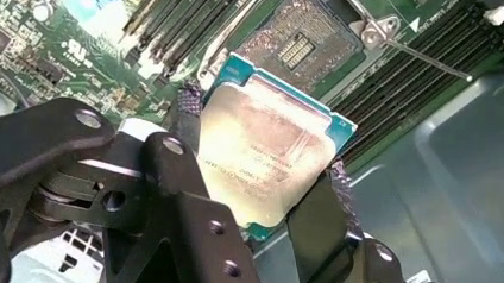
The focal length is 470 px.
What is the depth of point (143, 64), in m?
0.272
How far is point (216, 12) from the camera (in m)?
0.257
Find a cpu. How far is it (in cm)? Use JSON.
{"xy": [275, 131], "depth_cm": 14.0}
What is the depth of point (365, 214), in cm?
28.6
